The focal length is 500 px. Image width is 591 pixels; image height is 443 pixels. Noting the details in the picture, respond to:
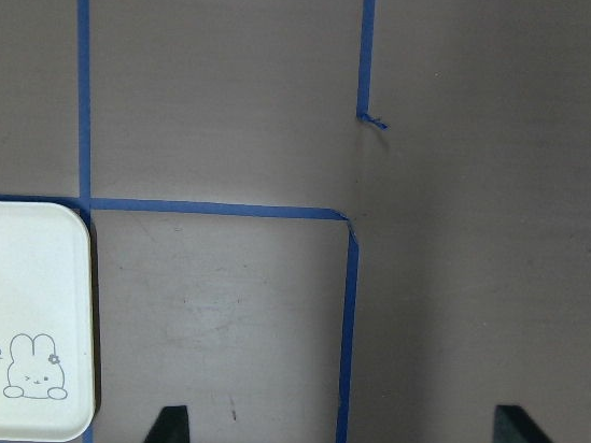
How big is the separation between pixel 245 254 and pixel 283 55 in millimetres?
176

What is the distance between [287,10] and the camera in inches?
16.77

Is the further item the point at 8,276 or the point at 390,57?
the point at 8,276

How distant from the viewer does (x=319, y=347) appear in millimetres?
458

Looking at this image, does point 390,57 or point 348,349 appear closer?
point 390,57

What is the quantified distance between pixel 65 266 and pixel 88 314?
49 mm

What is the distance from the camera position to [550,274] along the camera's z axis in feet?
1.460

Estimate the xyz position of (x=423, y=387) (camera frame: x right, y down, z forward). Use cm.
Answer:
(12.0, 15.6, 46.0)

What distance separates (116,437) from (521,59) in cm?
50.1

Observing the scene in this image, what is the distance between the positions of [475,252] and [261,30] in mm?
269

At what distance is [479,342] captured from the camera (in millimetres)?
454

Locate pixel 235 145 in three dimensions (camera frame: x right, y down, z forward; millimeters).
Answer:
(-52, -66, 439)

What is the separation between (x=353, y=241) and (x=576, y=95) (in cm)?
22.9

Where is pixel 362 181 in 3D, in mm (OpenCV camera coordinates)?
(59, -36, 440)

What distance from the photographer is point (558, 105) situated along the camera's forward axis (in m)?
0.429

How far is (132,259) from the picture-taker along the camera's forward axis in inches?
17.82

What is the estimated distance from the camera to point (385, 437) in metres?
0.466

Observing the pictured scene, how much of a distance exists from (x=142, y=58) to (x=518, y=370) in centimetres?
43.8

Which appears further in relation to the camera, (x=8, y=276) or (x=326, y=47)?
(x=8, y=276)

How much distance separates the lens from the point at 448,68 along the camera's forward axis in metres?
0.428

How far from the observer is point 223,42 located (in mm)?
430
